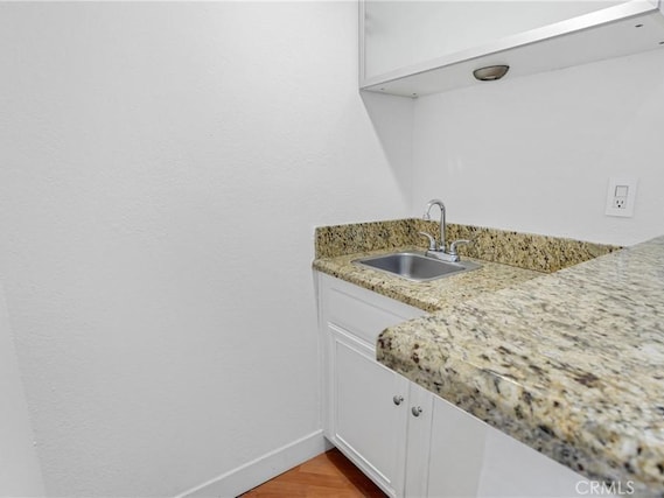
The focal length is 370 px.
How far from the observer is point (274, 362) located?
1501mm

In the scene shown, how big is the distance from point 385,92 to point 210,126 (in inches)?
31.7

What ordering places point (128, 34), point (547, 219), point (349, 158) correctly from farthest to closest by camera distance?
point (349, 158) → point (547, 219) → point (128, 34)

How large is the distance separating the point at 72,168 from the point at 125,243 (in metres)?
0.24

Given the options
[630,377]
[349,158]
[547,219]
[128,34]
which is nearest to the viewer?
[630,377]

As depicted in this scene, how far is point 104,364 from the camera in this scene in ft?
3.83

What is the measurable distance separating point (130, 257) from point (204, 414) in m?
0.64

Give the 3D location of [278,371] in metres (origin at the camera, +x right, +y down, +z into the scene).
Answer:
(-0.22, 0.50, 1.51)

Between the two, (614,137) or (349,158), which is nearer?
(614,137)

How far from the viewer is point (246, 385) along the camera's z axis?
4.74 ft

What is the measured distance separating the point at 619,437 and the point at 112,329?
4.18 feet

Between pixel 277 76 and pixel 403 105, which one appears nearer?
pixel 277 76

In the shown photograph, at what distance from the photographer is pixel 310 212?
150cm

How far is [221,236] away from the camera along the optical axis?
51.6 inches

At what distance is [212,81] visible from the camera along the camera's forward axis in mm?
1223

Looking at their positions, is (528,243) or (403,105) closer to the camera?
(528,243)

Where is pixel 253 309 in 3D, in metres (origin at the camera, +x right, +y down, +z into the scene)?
(-0.30, 0.23, 1.42)

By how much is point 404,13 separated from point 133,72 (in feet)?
3.51

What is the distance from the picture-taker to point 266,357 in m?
1.48

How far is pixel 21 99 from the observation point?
0.97 metres

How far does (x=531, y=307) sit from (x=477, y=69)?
1.07m

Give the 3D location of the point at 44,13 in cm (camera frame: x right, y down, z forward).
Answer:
(-73, -60, 97)

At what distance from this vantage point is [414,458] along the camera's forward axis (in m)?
1.17
